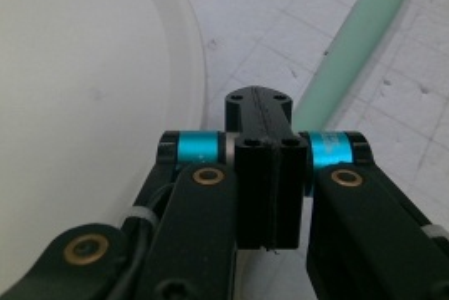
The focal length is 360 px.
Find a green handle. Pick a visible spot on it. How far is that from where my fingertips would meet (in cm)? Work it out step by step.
Where the fingertips would meet: at (253, 122), depth: about 11.2 cm
Green handle: at (377, 4), depth: about 14.9 cm
Forward = object depth - fingertip depth = 14.9 - 11.2 = 3.7 cm
Right of the fingertips: about 5.5 cm
Down from the fingertips: about -4.6 cm
Distance = sqrt(forward^2 + right^2 + down^2) = sqrt(3.7^2 + 5.5^2 + (-4.6)^2) = 8.1 cm
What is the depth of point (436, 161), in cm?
12.2
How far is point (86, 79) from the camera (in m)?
0.121
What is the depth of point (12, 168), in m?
0.106
